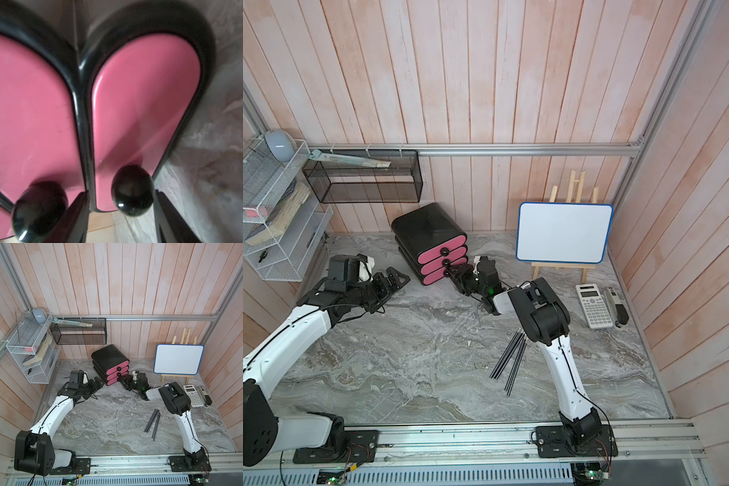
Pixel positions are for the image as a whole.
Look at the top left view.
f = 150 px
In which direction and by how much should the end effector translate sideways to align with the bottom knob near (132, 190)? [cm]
right by 0.5 cm
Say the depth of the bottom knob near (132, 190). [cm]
8.9 cm
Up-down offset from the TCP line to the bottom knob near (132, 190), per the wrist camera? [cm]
up by 1.0 cm
